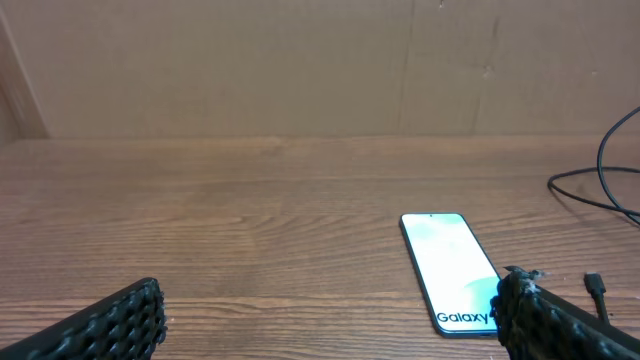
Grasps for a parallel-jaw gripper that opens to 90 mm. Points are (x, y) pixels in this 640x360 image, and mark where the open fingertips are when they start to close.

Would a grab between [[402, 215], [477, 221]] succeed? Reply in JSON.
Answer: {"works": false, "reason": "slips"}

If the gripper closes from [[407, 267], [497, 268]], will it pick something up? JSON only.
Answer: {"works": true}

